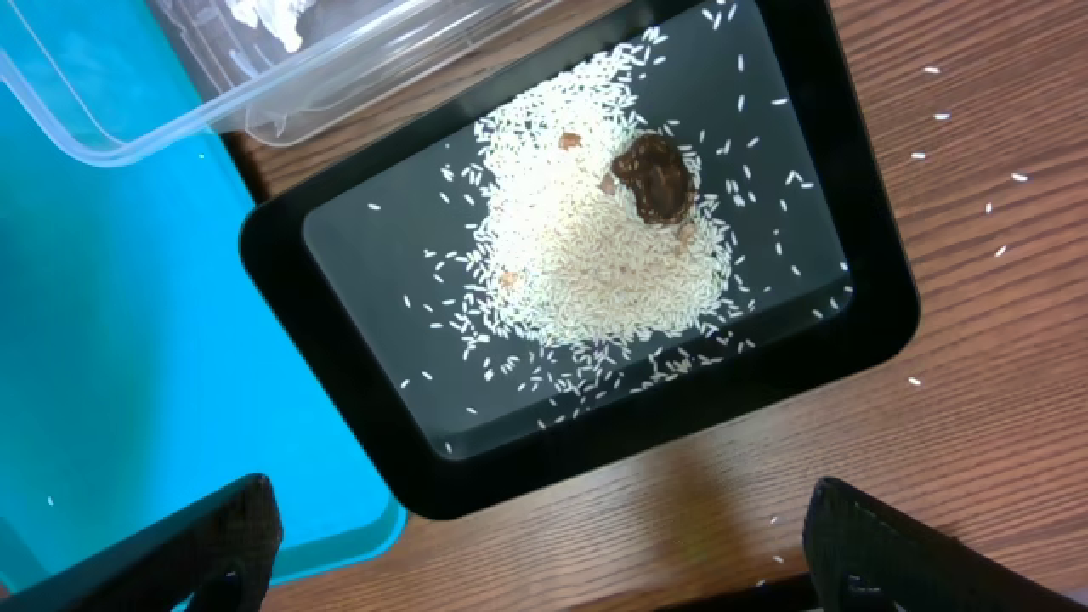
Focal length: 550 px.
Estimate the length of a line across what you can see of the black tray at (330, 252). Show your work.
Actual size: about 27.3 cm
Edges: (304, 352), (865, 141)
Size in pixels = sqrt((865 - 304)^2 + (352 - 141)^2) = 599 px
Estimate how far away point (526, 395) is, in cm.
31.2
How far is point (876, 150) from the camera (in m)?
0.257
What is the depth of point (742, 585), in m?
0.330
